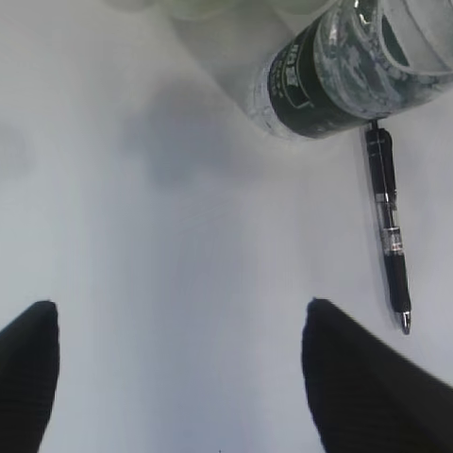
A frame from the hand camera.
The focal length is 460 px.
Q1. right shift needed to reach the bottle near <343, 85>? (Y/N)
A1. Y.

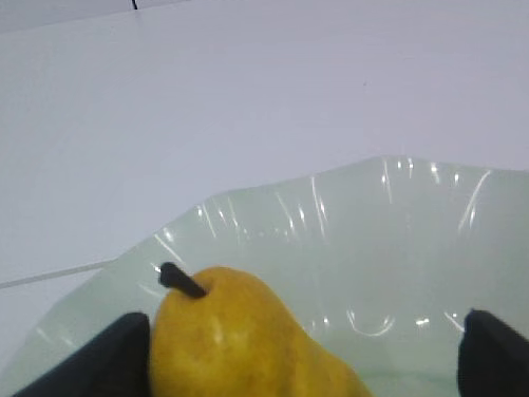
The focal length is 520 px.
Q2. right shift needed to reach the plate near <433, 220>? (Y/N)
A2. Y.

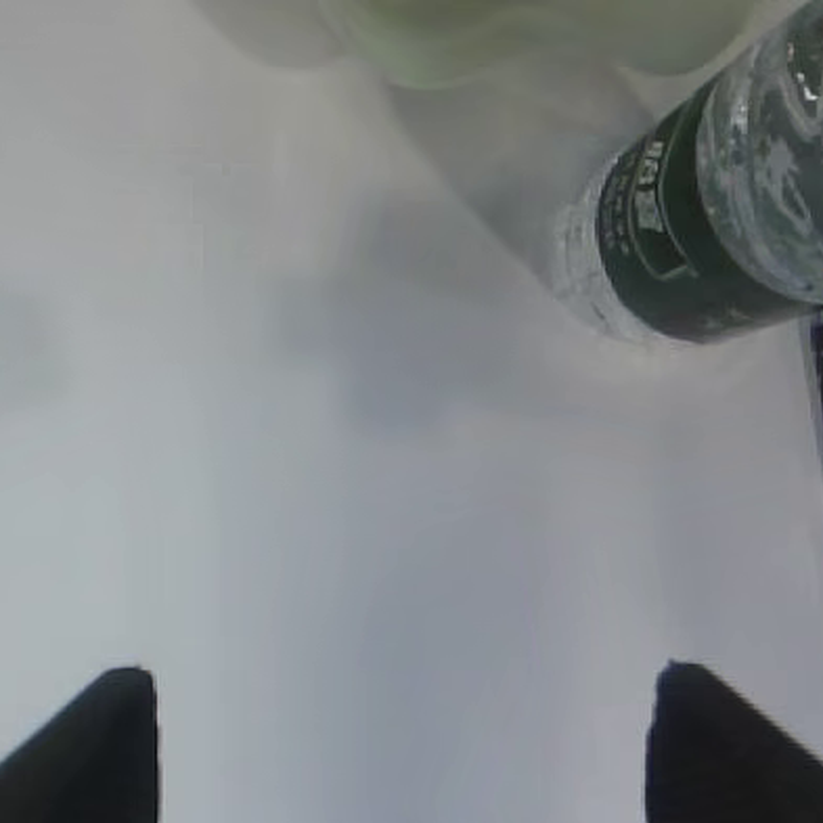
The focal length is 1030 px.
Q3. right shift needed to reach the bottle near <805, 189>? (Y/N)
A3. Y.

